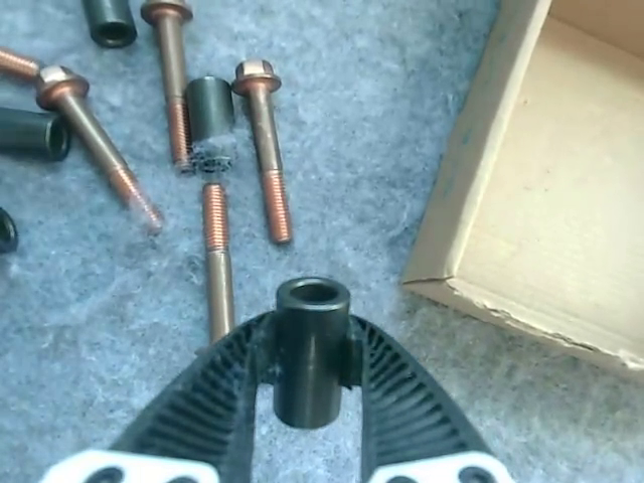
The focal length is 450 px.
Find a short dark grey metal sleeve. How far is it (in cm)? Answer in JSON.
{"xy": [111, 20], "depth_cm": 17.9}
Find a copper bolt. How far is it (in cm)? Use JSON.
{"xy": [256, 81], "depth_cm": 18.4}
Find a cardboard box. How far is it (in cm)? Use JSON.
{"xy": [530, 240], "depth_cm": 20.3}
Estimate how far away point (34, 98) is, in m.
0.185
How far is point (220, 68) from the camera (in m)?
0.197
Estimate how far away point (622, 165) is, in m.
0.215
